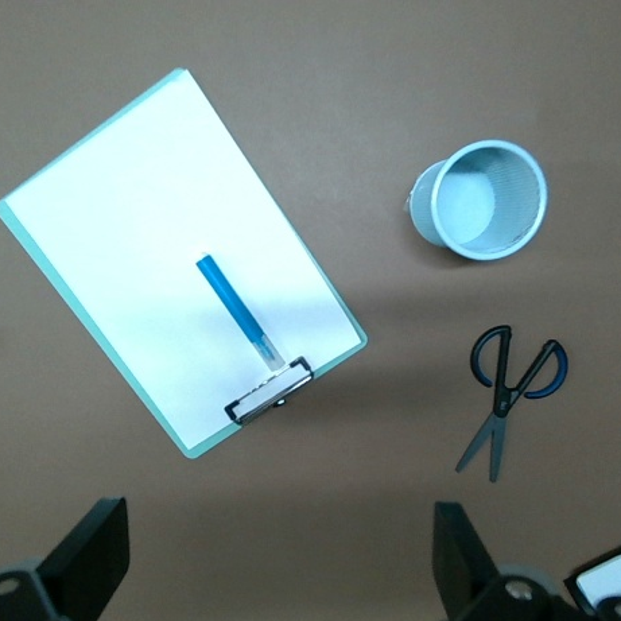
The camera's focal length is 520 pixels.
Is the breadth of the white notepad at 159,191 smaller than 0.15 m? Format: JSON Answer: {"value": false}
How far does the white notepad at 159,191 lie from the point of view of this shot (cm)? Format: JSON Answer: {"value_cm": 48.7}
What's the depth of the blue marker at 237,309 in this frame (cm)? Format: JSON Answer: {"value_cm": 49.5}
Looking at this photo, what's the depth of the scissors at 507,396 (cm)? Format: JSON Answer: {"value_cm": 52.4}
